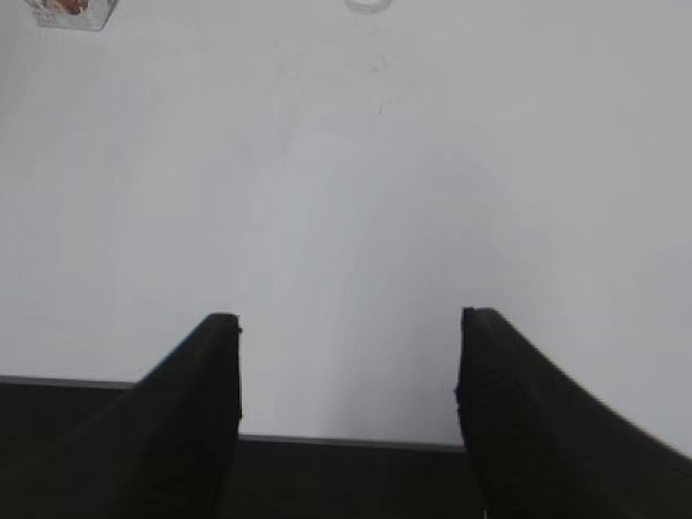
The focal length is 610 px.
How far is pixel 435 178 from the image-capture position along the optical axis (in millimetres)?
412

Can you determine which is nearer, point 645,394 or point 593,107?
point 645,394

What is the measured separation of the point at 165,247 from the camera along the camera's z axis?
0.398 meters

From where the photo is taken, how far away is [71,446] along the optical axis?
76 mm

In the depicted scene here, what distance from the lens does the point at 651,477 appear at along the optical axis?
6.8cm

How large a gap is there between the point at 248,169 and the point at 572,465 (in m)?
0.373

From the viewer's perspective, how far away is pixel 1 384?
1.201 ft

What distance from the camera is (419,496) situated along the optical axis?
326mm

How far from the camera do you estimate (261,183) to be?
0.416 metres

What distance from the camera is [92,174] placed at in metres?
0.425

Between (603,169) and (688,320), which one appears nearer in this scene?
(688,320)

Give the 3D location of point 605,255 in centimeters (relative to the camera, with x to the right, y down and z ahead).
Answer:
(16.3, -0.2, 38.2)

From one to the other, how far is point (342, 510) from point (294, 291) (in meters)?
0.127

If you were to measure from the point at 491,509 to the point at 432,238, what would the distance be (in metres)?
0.296

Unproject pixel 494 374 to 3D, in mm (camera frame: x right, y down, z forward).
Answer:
(24, 19, 99)

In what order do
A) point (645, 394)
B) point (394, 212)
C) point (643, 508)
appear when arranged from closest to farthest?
1. point (643, 508)
2. point (645, 394)
3. point (394, 212)

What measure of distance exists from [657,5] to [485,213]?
9.49 inches

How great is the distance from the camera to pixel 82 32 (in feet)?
1.587

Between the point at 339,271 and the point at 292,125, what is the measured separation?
12.2cm

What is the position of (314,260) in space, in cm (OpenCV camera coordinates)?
(-2.0, 0.1, 38.9)

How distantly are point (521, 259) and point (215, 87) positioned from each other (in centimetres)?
25.6

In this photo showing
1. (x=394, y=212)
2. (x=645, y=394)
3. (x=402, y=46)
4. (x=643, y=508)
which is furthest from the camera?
(x=402, y=46)

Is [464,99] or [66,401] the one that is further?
[464,99]
